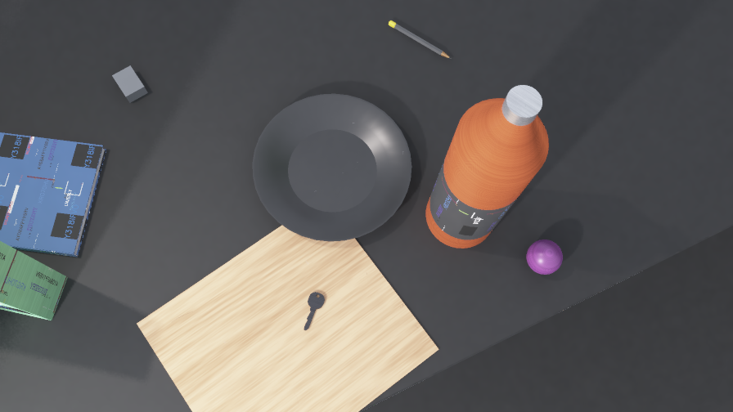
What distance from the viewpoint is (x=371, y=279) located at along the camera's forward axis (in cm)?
80.4

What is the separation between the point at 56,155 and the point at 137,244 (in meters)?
0.157

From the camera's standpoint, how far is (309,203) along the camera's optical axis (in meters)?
0.828

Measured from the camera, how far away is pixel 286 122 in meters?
0.849

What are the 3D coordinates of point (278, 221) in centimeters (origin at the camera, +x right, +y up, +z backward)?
(-10.7, -1.9, -80.0)

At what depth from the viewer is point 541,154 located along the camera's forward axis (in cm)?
59.9

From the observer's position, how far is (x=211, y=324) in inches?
30.70

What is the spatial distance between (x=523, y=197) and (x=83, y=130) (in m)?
0.580

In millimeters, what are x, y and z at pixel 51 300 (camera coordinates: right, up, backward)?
(-367, -110, -766)

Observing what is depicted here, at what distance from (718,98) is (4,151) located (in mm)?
949

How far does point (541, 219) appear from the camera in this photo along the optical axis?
839 mm

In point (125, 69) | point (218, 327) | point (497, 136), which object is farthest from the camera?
point (125, 69)

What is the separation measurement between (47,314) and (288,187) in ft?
1.043

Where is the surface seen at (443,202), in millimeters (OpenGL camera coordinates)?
(85, 4, -722)

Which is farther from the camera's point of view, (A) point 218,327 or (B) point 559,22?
(B) point 559,22

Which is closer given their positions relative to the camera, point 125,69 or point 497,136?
point 497,136

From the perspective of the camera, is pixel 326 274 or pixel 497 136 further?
pixel 326 274

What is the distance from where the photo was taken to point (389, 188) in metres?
0.829

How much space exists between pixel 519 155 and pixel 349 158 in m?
0.312

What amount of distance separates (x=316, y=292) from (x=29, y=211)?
36.7cm

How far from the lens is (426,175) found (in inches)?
33.56

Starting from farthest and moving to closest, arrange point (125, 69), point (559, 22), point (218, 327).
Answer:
point (559, 22) > point (125, 69) > point (218, 327)

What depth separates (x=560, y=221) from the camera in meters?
0.839
